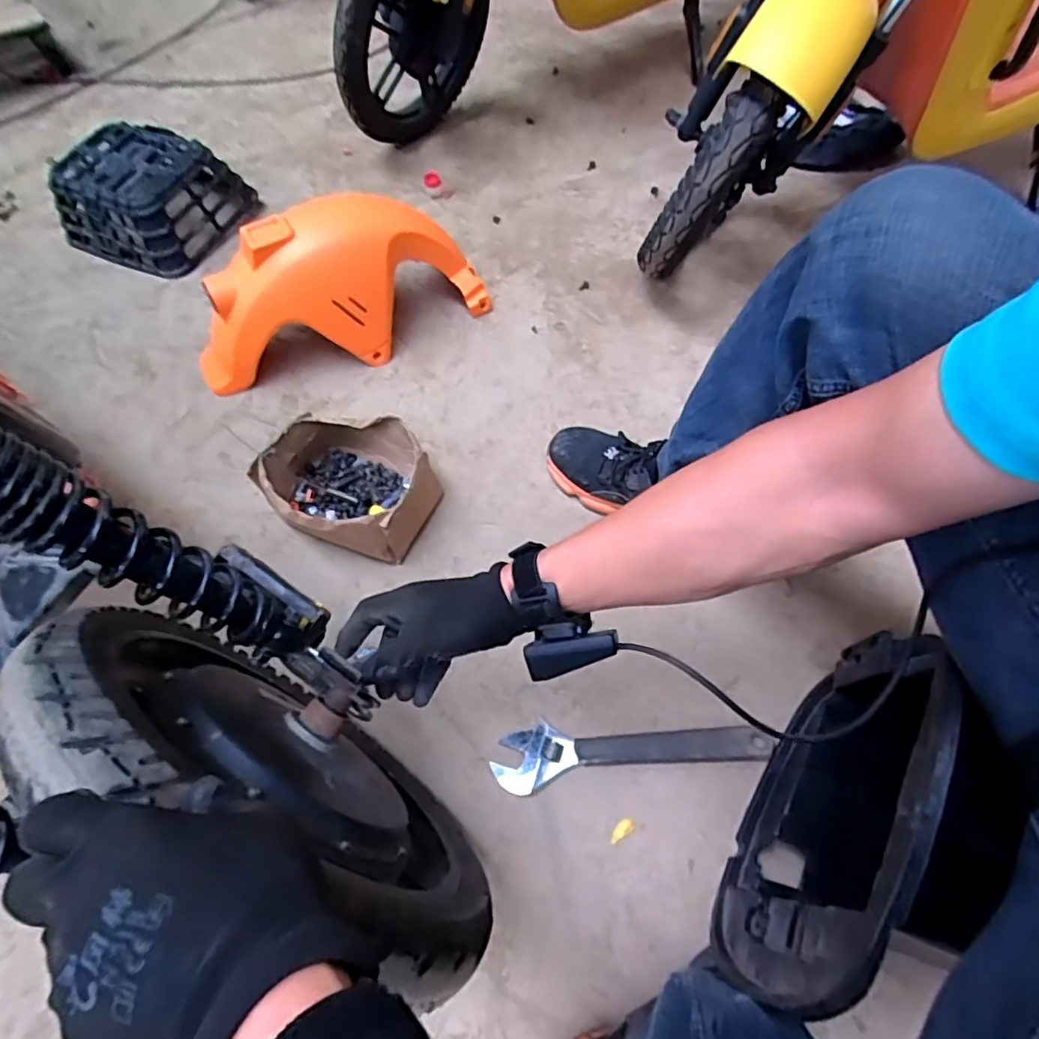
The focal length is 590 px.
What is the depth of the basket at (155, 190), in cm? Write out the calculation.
Edge pixels: (53, 202), (263, 203)
Actual size parallel to the image plane ≈ 39.3 cm
Size in pixels = sqrt((263 - 53)^2 + (203 - 202)^2) = 210 px
Distance from the camera = focal length * actual size / size in pixels = 590 * 39.3 / 210 = 110.4 cm
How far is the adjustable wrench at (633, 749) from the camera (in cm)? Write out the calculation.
Edge pixels: (495, 780), (773, 738)
Actual size parallel to the image plane ≈ 29.8 cm
Size in pixels = sqrt((773 - 495)^2 + (780 - 738)^2) = 281 px
Distance from the camera = focal length * actual size / size in pixels = 590 * 29.8 / 281 = 62.6 cm
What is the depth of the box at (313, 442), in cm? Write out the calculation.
Edge pixels: (248, 477), (438, 477)
Actual size parallel to the image plane ≈ 25.0 cm
Size in pixels = 438 - 248 = 190 px
Distance from the camera = focal length * actual size / size in pixels = 590 * 25.0 / 190 = 77.6 cm
